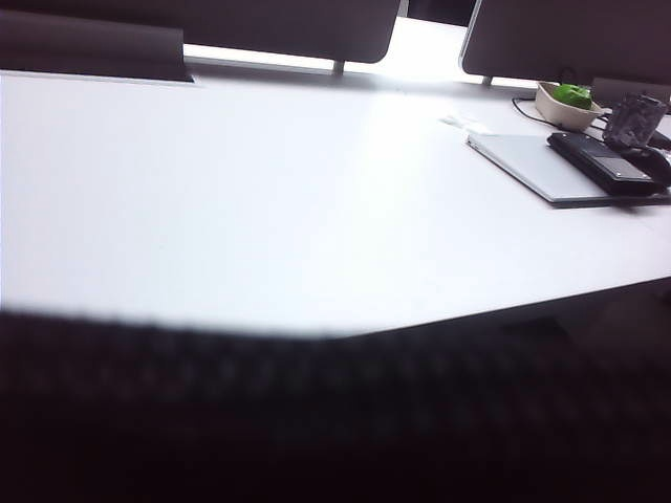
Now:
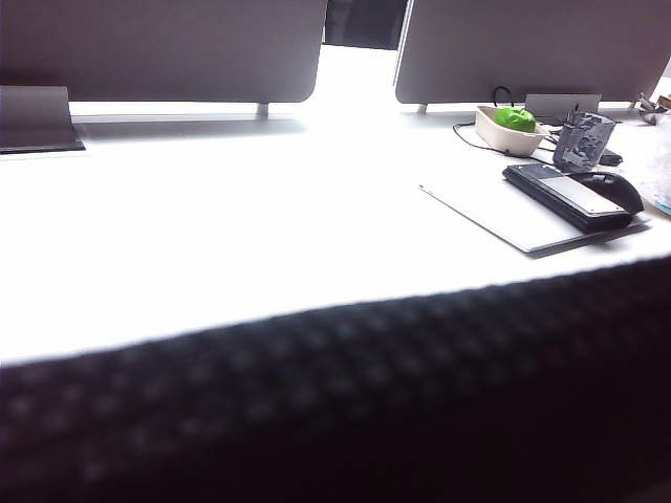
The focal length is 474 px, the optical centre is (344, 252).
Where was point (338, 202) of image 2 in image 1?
[391, 145]
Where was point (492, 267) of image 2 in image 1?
[513, 207]
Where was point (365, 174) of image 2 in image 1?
[420, 127]
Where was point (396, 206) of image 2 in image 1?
[441, 154]
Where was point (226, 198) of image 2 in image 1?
[299, 130]
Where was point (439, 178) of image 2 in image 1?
[487, 138]
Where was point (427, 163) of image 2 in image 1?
[479, 126]
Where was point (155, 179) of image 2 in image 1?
[245, 110]
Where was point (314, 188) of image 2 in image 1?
[372, 132]
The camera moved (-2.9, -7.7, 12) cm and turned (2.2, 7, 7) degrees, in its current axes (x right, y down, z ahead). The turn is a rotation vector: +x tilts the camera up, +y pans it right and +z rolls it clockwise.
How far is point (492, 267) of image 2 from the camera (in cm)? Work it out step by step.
Match in image 1: (513, 207)
Lens distortion: small
Without the rotation = (513, 207) rotated by (-2.2, -7, -7) degrees = (445, 210)
Parallax in y = 210 - 267 = -57 px
Pixels from centre = 210 - 252 = -42 px
Depth = (focal length · move down - pixels from centre · move ahead) / parallax = (474 · (-7.7) - (-42) · 12) / (-57) = (-3649.8 - (-504)) / (-57) = -3145.8 / (-57) = 55.2 cm
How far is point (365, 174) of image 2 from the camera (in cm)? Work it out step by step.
Match in image 1: (420, 127)
Lens distortion: small
Without the rotation = (420, 127) rotated by (-2.2, -7, -7) degrees = (347, 143)
Parallax in y = 143 - 174 = -31 px
Pixels from centre = 143 - 252 = -109 px
Depth = (focal length · move down - pixels from centre · move ahead) / parallax = (474 · (-7.7) - (-109) · 12) / (-31) = (-3649.8 - (-1308)) / (-31) = -2341.8 / (-31) = 75.5 cm
